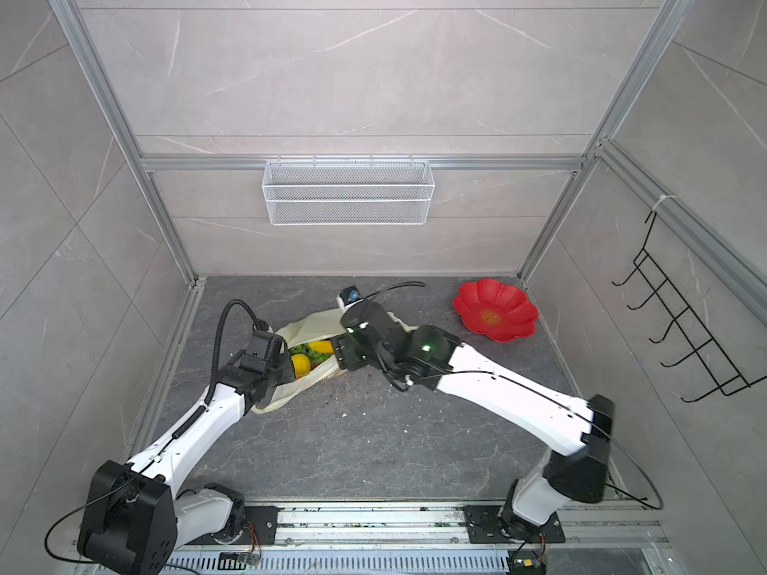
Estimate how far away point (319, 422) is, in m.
0.90
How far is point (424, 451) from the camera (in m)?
0.86
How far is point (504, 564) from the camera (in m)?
0.71
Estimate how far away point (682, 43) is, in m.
0.71
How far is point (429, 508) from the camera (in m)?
0.79
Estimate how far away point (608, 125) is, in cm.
85.7
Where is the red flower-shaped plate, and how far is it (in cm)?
(492, 307), 114.5 cm
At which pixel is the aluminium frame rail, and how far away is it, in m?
(97, 72), 0.766 m
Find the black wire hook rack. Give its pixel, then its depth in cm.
(676, 309), 72.2 cm
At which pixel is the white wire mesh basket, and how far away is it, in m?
(292, 198), 0.955 m
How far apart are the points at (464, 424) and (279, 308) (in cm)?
64.8
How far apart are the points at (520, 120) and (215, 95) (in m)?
0.74
